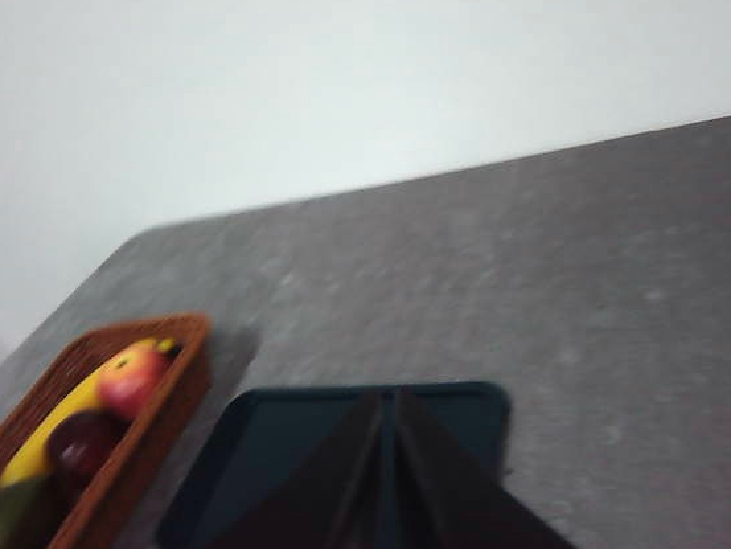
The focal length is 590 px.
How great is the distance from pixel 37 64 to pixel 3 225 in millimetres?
435

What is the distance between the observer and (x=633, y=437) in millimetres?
390

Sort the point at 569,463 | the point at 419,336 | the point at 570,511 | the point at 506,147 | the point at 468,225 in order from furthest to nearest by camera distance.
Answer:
1. the point at 506,147
2. the point at 468,225
3. the point at 419,336
4. the point at 569,463
5. the point at 570,511

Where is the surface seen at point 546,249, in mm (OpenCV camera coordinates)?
(178, -25, 580)

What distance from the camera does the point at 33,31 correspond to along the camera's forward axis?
2.883 feet

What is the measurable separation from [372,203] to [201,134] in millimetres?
291

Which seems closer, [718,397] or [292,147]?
[718,397]

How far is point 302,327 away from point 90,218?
65.0cm

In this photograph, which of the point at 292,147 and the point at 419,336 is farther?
the point at 292,147

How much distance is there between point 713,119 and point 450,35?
305 mm

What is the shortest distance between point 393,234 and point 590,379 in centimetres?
33.3

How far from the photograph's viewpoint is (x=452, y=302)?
1.882 feet

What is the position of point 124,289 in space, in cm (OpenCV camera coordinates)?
(-35.6, 2.1, 90.0)

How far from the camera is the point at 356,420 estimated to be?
10.7 cm

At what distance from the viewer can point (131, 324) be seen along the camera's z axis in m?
0.65

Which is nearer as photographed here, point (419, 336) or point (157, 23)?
point (419, 336)

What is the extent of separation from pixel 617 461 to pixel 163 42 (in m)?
0.76

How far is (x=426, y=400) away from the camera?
48.2 cm

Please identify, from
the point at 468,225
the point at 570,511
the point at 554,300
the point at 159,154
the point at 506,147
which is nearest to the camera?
the point at 570,511

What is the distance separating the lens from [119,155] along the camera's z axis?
0.98m

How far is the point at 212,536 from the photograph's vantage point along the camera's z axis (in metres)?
0.47

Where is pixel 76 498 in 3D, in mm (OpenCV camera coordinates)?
(-257, 199, 545)

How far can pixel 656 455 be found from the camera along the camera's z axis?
37.4cm
